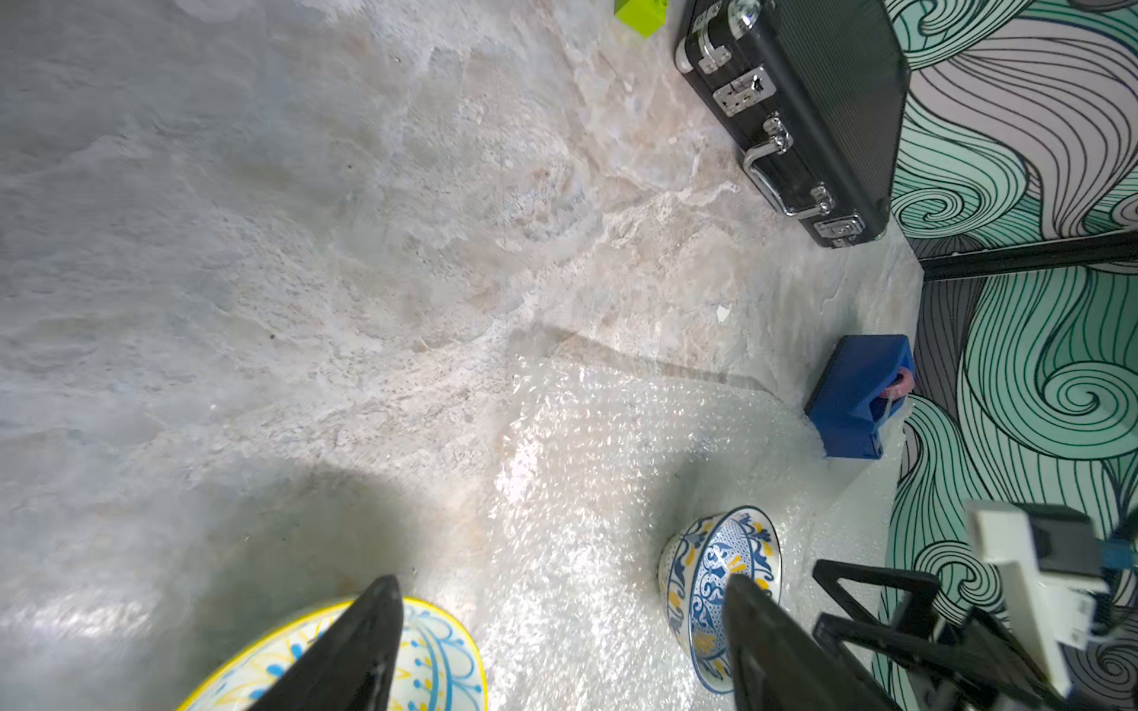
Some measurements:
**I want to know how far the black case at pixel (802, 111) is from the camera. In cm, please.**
Somewhere near 31.6cm.

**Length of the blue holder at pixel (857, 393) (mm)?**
Best guess, 158mm.

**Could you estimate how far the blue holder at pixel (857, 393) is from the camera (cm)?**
44.6cm, roughly.

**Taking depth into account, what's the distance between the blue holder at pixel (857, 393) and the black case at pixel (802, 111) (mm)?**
That's roughly 292mm.

